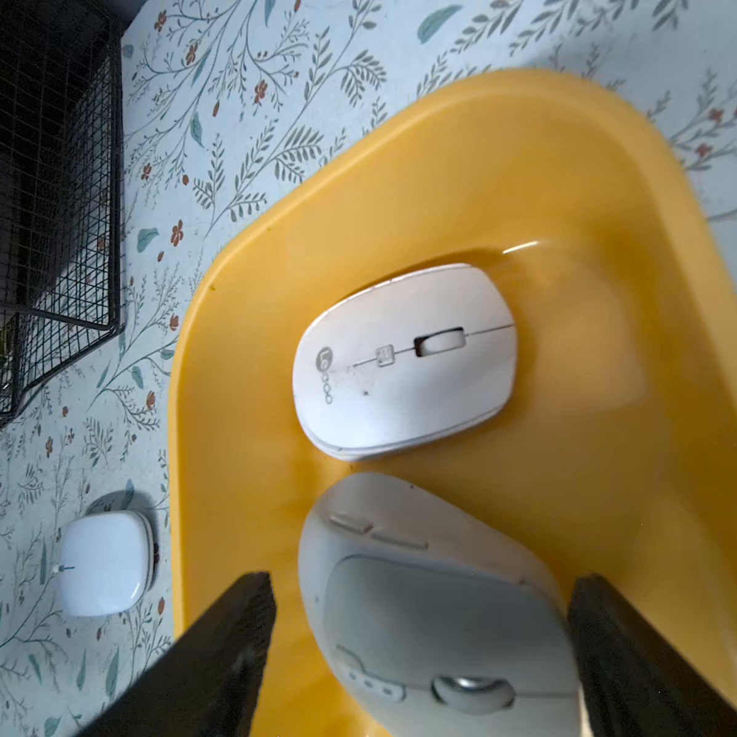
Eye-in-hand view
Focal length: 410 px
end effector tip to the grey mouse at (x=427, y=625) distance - 11mm
